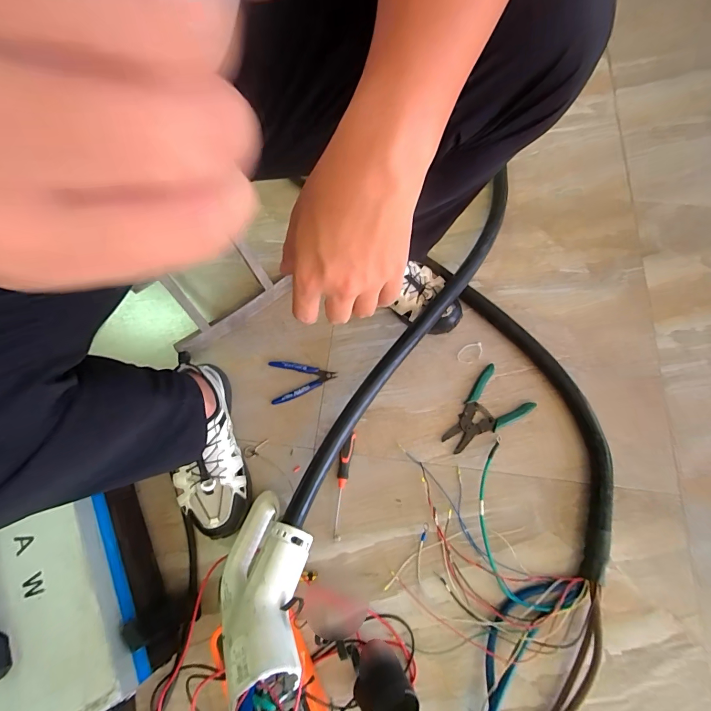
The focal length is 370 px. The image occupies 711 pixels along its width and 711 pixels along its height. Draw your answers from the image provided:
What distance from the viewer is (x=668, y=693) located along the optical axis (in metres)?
0.526

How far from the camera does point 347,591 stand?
55.7 centimetres

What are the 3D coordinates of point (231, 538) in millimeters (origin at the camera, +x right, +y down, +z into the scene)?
(-188, 278, 567)

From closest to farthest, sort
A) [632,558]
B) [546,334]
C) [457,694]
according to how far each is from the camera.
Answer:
[457,694] → [632,558] → [546,334]

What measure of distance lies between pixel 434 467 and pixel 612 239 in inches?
25.78

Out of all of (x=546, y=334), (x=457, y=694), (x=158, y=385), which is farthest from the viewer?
(x=546, y=334)

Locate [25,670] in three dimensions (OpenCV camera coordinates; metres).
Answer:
(-0.362, 0.345, 0.409)

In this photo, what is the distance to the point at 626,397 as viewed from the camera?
0.663 meters

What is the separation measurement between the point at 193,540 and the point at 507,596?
19.06 inches

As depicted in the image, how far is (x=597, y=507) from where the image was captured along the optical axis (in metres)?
0.582

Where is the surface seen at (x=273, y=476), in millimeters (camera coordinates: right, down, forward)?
(-136, 200, 618)

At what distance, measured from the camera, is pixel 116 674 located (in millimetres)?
406

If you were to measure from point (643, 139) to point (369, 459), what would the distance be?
993 millimetres

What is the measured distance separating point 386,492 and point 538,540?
0.814ft

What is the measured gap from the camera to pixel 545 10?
0.262m

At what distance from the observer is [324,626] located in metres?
0.533

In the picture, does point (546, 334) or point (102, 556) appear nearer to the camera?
point (102, 556)

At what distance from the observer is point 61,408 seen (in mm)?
260

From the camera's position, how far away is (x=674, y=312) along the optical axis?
2.601 feet

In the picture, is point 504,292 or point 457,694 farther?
point 504,292

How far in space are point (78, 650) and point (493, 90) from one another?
0.691 m

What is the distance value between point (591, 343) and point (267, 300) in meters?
0.624

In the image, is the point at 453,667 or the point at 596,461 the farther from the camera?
the point at 596,461
